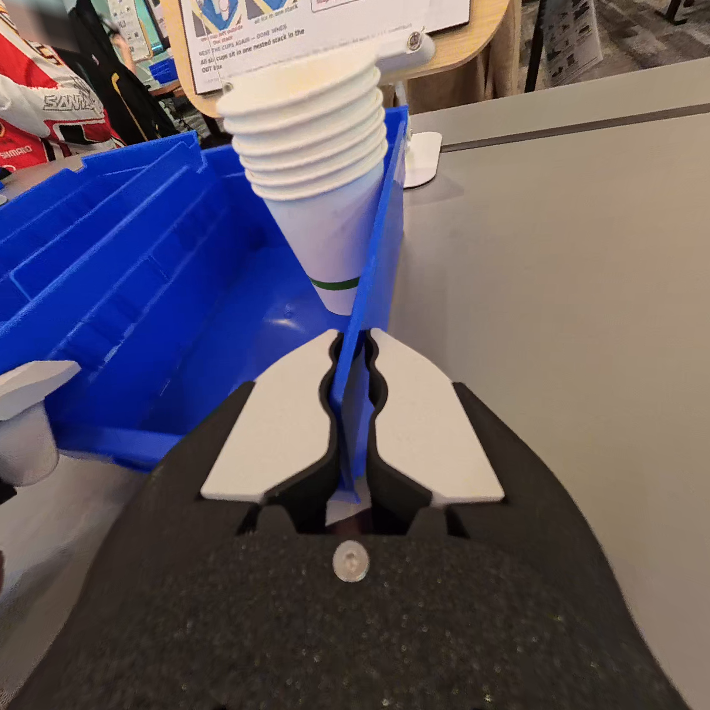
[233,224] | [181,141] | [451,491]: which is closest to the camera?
[451,491]

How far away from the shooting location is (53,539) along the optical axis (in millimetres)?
197

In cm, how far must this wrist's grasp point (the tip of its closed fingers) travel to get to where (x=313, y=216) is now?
8.6

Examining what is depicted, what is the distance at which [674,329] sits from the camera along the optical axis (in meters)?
0.188

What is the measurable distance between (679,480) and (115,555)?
0.717 ft

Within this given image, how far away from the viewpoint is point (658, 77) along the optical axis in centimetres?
40.0

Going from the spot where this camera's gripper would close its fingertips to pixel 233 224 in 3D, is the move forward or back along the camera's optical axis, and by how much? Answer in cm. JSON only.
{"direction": "forward", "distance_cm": 19.5}

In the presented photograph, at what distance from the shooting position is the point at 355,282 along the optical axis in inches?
8.92

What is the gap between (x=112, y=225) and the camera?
28.9 cm

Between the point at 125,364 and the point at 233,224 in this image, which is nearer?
the point at 125,364

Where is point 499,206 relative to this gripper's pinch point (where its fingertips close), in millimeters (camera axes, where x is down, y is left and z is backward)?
(-145, -151, -166)

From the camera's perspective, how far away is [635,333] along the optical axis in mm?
192

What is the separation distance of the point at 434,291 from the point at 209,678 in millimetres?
253

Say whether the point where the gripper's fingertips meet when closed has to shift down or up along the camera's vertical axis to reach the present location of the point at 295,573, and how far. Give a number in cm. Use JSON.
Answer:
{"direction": "down", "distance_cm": 4.5}

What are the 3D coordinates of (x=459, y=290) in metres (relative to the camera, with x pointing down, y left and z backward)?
(-0.054, -0.088, -0.250)

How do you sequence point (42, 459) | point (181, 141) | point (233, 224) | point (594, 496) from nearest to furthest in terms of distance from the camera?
point (594, 496) → point (42, 459) → point (233, 224) → point (181, 141)

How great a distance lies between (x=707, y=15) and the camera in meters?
2.461

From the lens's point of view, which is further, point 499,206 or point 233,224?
point 233,224

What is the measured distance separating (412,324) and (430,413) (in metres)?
0.164

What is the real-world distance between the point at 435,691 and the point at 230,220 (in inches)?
15.05

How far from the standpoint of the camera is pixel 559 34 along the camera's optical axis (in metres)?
1.564

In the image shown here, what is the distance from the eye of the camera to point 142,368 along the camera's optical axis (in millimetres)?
238

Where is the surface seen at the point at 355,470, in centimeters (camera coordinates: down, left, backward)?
(5.6, 0.0, -14.4)

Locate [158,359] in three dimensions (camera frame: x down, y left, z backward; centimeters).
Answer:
(0.4, 16.5, -25.0)

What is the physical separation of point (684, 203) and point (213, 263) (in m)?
0.430

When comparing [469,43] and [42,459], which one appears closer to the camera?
[42,459]

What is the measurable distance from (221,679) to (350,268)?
20.6 centimetres
